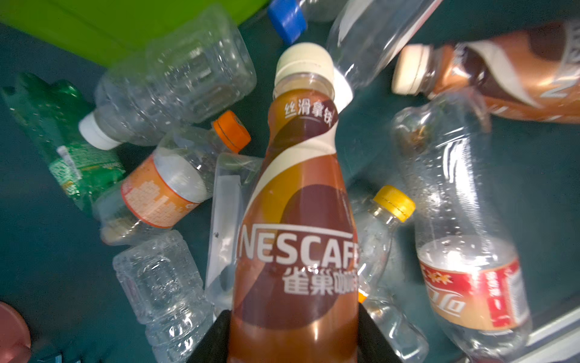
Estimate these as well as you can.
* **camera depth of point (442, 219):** 6.0 in
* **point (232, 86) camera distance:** 6.1 in
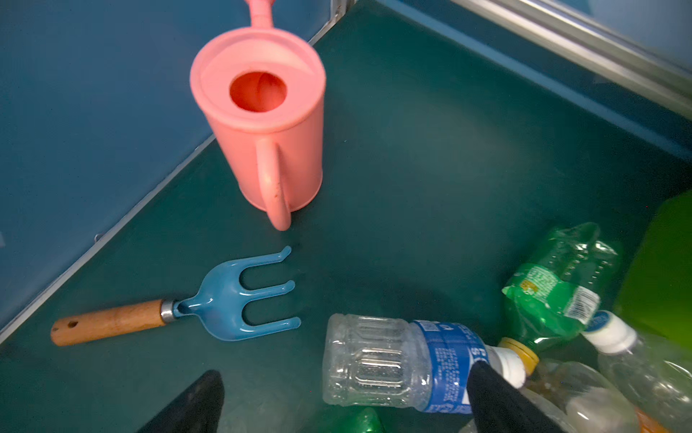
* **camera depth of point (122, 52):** 8.2 in
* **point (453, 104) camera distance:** 13.6 in
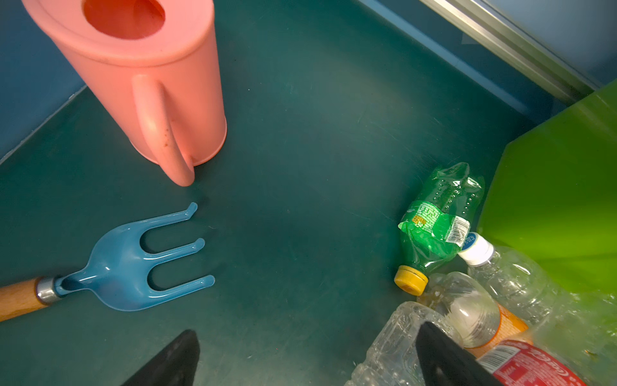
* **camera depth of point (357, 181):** 10.7 in
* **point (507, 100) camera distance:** 15.4 in
